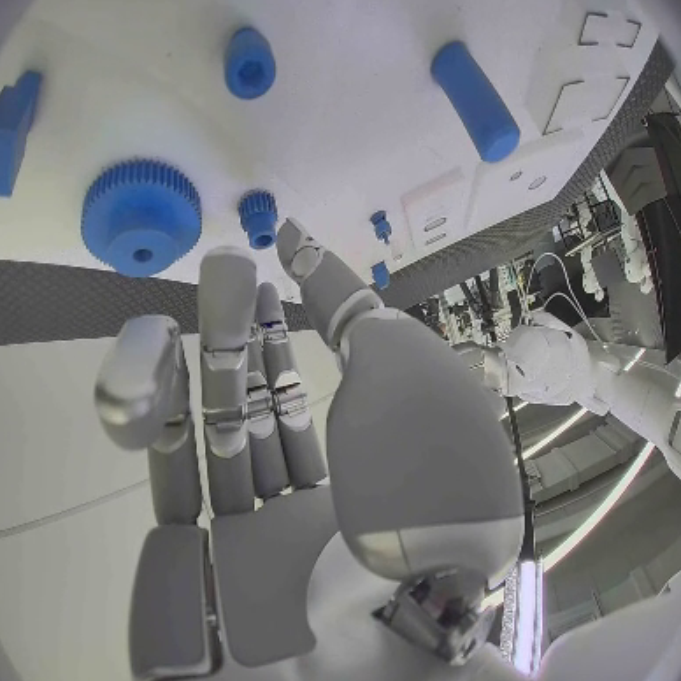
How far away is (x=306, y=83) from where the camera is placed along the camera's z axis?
0.072 m

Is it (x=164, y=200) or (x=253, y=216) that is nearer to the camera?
(x=164, y=200)

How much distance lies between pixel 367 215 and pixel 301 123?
100 millimetres

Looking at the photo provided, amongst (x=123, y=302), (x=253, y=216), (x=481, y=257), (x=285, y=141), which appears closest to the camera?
(x=285, y=141)

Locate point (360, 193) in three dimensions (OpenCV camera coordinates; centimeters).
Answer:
(1.5, -8.3, 15.4)

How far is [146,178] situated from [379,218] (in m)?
0.162

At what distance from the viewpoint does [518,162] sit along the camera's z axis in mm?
146

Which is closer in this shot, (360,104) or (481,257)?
(360,104)

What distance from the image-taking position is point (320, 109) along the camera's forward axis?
0.086 metres

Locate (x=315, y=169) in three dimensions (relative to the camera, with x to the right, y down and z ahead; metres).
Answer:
(-0.014, -0.077, 0.119)

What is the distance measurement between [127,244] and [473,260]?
534mm

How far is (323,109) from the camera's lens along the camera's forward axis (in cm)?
8.6

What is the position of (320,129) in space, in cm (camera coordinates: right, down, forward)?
(-0.9, -8.1, 9.6)

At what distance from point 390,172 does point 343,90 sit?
7.0cm

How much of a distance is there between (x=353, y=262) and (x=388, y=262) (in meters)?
0.060

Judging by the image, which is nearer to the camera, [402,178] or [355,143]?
[355,143]

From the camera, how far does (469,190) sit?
17.8cm

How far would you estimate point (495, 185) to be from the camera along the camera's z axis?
0.177 metres

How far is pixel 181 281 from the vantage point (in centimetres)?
16.6

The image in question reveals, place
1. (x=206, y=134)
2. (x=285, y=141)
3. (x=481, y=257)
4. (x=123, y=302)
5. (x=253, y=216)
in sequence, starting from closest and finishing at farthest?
(x=206, y=134)
(x=285, y=141)
(x=253, y=216)
(x=123, y=302)
(x=481, y=257)

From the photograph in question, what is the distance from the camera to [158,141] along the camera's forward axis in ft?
0.212

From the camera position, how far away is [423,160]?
136 millimetres
